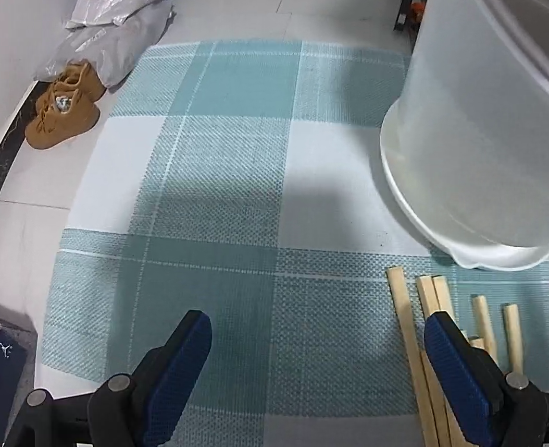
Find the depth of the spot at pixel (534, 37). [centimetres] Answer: ~5.3 cm
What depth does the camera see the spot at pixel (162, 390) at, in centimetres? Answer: ~7.4 cm
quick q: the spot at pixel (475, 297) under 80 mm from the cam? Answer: No
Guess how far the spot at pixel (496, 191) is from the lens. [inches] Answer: ~3.4 in
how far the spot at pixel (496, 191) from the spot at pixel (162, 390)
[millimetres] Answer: ~118 mm
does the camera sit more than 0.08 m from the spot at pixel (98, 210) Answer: Yes
